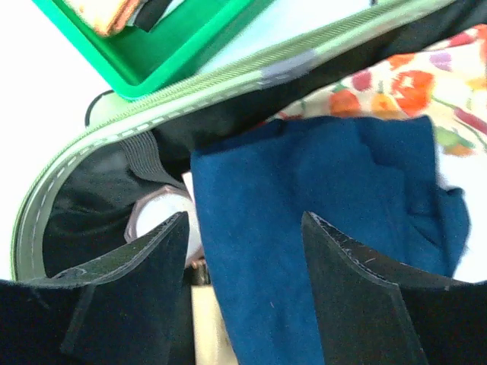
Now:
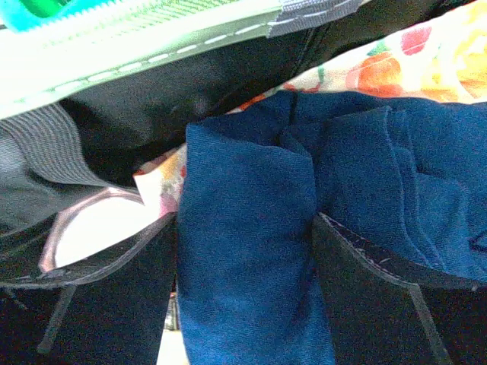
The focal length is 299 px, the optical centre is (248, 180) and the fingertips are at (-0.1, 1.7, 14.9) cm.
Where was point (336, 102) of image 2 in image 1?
[311, 125]
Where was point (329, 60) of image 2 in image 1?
[305, 96]
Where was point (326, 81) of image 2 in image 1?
[307, 110]
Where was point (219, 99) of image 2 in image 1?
[235, 126]
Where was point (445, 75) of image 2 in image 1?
[388, 102]
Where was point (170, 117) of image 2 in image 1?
[206, 138]
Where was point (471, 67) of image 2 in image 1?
[406, 96]
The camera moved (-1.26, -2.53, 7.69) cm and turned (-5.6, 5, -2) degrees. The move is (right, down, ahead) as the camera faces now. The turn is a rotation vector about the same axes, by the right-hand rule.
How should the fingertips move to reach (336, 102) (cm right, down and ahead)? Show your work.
Same point in image 1: (311, 125)
Lens distortion: small
Corrected for the turn = (311, 125) rotated by (5.6, -5, 2) degrees = (288, 97)
Disparity in x = 288 - 336 = -48 px
Pixels from centre = 288 - 248 = 40 px
Depth = (focal length × move right - pixels from centre × move ahead) / disparity = (299 × (-1.26) - 40 × 7.69) / (-48) = (-376.74 - 307.6) / (-48) = -684.34 / (-48) = 14.3 cm
Right of the camera = (x - centre x) × depth / focal length = (336 - 248) × 14.3 / 299 = 4.2 cm
Down from the camera = (y - centre y) × depth / focal length = (102 - 180) × 14.3 / 299 = -3.7 cm
Offset = (right, down, depth) - fingertips = (4.2, -3.7, 14.3) - (-0.1, 1.7, 14.9) = (4.3, -5.4, -0.6) cm
Is that point where the fingertips would close? no
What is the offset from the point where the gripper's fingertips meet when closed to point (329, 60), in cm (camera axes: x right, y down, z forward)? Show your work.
Same point in image 1: (305, 96)
Lens distortion: small
Corrected for the turn = (305, 96) rotated by (5.6, -5, 2) degrees = (283, 66)
Disparity in x = 283 - 329 = -46 px
Pixels from centre = 283 - 248 = 35 px
Depth = (focal length × move right - pixels from centre × move ahead) / disparity = (299 × (-1.26) - 35 × 7.69) / (-46) = (-376.74 - 269.15) / (-46) = -645.89 / (-46) = 14.0 cm
Right of the camera = (x - centre x) × depth / focal length = (329 - 248) × 14.0 / 299 = 3.8 cm
Down from the camera = (y - centre y) × depth / focal length = (60 - 180) × 14.0 / 299 = -5.6 cm
Offset = (right, down, depth) - fingertips = (3.8, -5.6, 14.0) - (-0.1, 1.7, 14.9) = (3.9, -7.3, -0.9) cm
Is that point where the fingertips would close? no
